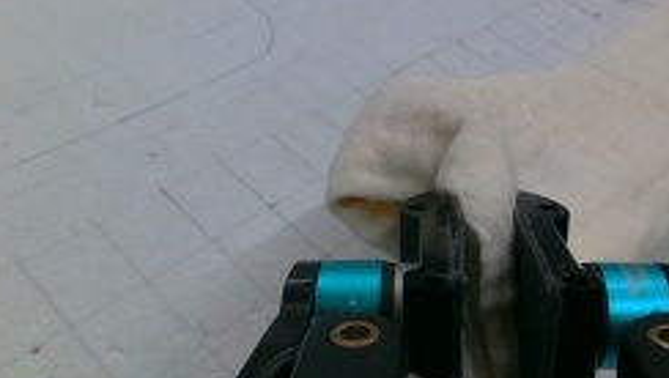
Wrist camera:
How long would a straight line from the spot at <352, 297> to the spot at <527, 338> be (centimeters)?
3.0
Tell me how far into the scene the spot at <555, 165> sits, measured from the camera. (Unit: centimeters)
18.8
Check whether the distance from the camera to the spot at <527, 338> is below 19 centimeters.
yes
